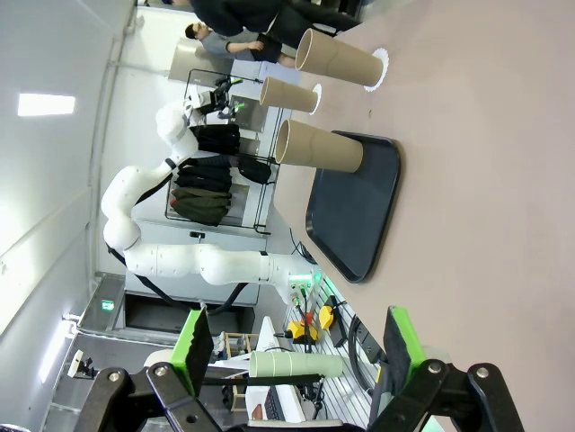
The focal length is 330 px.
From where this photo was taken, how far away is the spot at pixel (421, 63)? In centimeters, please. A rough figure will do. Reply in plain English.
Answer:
46 cm from the camera.
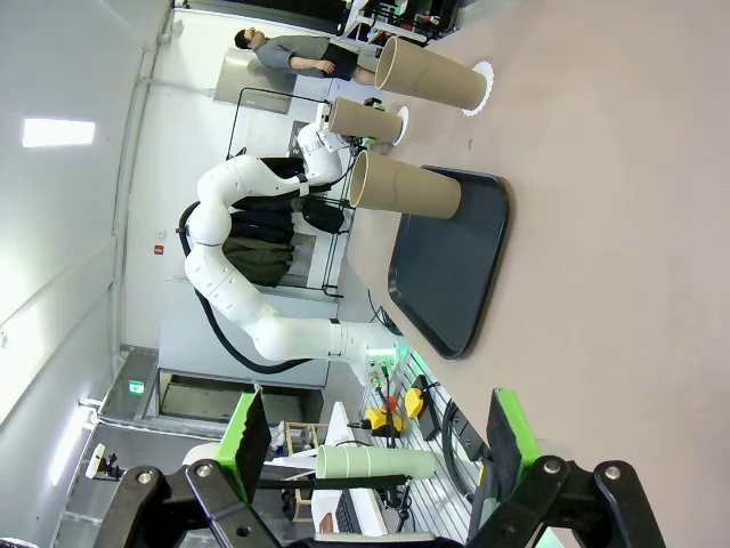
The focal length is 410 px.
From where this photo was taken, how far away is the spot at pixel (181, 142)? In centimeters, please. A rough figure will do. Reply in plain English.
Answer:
377 cm from the camera.
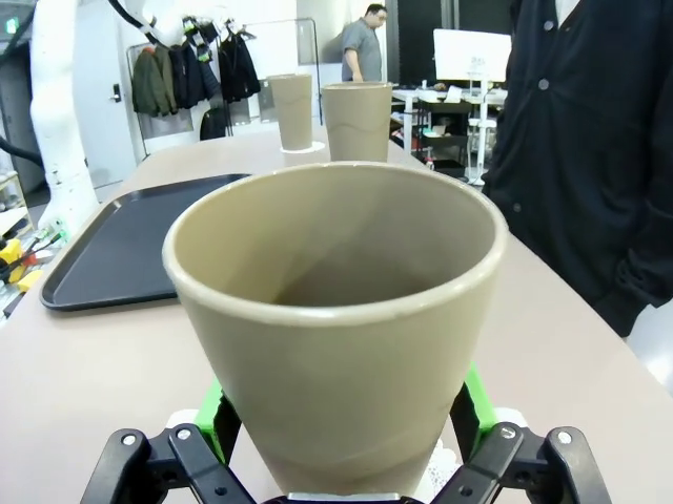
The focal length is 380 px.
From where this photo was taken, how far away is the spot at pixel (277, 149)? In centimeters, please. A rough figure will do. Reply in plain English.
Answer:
78 cm from the camera.
